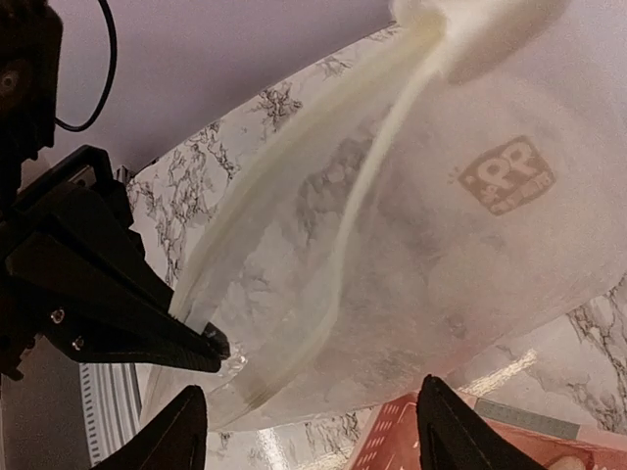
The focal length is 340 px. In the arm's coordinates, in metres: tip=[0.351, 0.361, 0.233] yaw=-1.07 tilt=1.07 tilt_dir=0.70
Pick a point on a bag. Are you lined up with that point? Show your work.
Bag: at (434, 211)
Where the gripper would land if it went straight down: (381, 412)
Error right in the image ≈ 0.072 m
Error up in the image ≈ 0.204 m
Image right, in the arm's axes = (cos(yaw), sin(yaw)) = (cos(-1.07), sin(-1.07)) = (0.480, -0.877)
Image up, in the arm's axes = (-sin(yaw), cos(yaw)) = (0.877, 0.480)
Move = error right × image right + error up × image up = 0.072 × (0.480, -0.877) + 0.204 × (0.877, 0.480) = (0.213, 0.035) m
New position = tip + move = (0.351, 0.361) + (0.213, 0.035) = (0.564, 0.396) m
Distance to move = √(0.213² + 0.035²) = 0.216 m
Lined up (within 0.02 m)? 0.216 ≥ 0.02, so no
